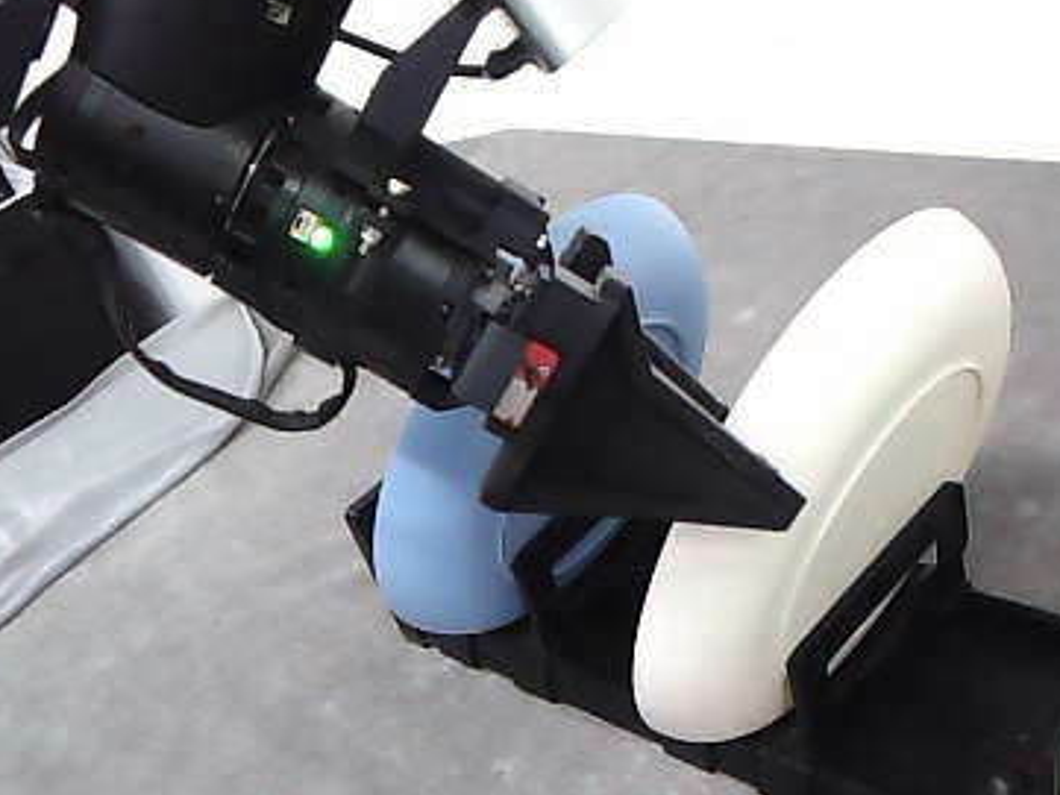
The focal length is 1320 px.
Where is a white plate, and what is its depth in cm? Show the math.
Pixel: (867, 403)
Endpoints: (641, 711), (991, 250)
Span in pixels = √((991 − 641)² + (711 − 250)²) = 579 px
Real span ≈ 17.9 cm
Depth = focal length × real span / span in pixels = 1320 × 17.9 / 579 = 40.8 cm
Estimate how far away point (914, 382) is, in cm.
39.3
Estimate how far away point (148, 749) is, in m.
0.63
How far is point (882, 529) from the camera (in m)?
0.44
